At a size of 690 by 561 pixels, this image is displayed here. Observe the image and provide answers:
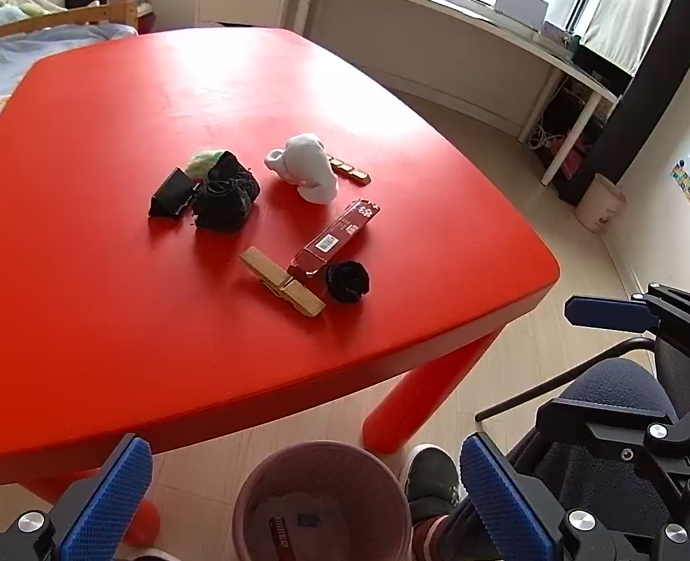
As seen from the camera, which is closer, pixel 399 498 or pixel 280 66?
pixel 399 498

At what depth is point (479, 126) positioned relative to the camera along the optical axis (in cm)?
193.5

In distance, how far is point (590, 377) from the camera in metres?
0.276

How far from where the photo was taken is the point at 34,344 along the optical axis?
16.1 centimetres

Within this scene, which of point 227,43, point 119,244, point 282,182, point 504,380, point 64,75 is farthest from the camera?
point 504,380

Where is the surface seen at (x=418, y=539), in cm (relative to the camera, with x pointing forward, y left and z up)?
(47.0, -11.9, -37.5)

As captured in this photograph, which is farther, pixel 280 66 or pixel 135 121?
pixel 280 66

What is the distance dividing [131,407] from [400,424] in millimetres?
488

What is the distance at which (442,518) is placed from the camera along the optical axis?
468 mm

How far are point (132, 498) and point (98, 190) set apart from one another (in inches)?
9.95

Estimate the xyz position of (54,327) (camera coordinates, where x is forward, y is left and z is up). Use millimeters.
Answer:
(172, 162, -21)

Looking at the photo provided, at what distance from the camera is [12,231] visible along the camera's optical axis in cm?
20.6

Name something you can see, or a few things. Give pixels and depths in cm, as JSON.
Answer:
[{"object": "red table", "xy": [63, 299], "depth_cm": 18.5}, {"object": "red wrapper", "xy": [283, 541], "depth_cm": 48.6}, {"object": "long red box", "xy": [335, 236], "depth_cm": 25.2}, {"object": "clothespin", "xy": [281, 281], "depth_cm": 22.4}, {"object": "black ball", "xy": [347, 281], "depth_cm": 22.5}]

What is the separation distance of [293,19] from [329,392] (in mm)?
1565

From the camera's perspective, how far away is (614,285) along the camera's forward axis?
133.2 cm

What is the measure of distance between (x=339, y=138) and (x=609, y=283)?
145.2 centimetres

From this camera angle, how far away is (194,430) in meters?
0.178

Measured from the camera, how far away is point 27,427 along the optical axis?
0.132m
